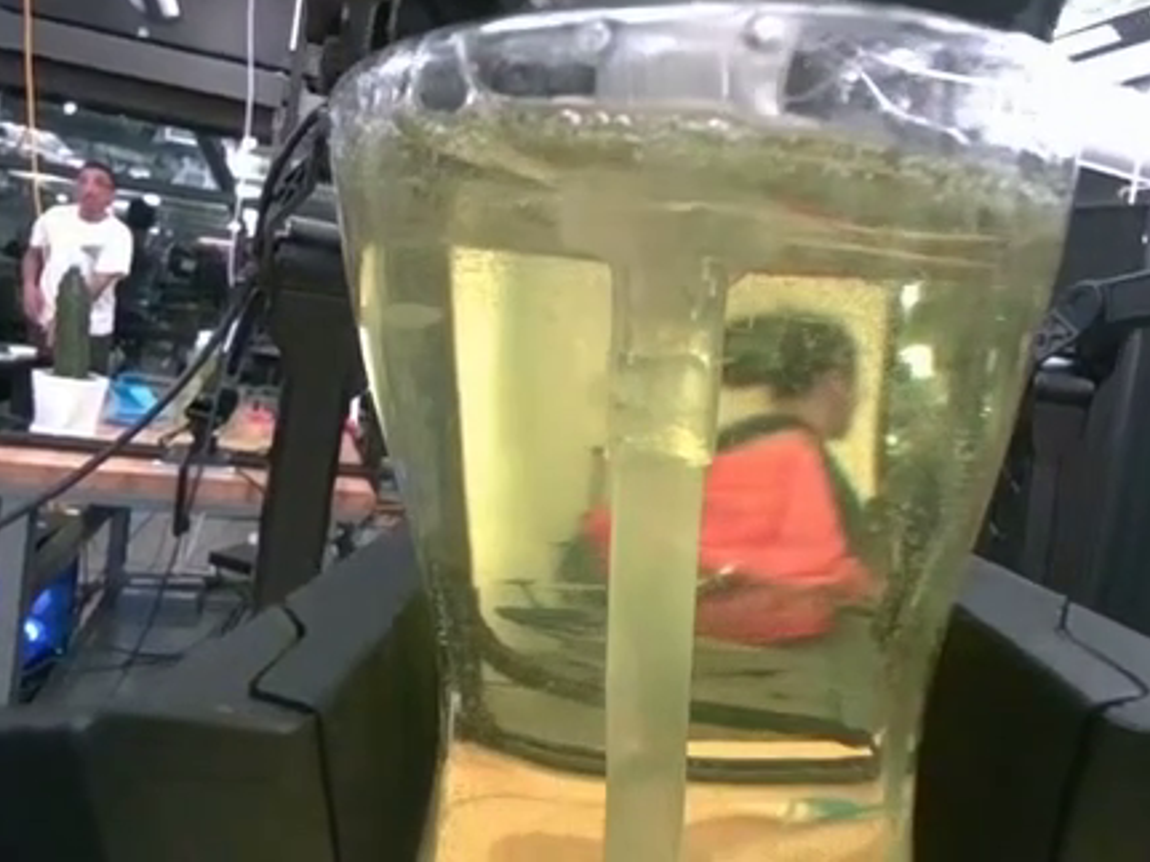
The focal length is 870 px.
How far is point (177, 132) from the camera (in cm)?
385.5
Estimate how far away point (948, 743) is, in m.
0.075
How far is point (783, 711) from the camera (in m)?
0.073
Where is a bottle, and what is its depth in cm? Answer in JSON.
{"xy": [708, 177], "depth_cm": 6.3}
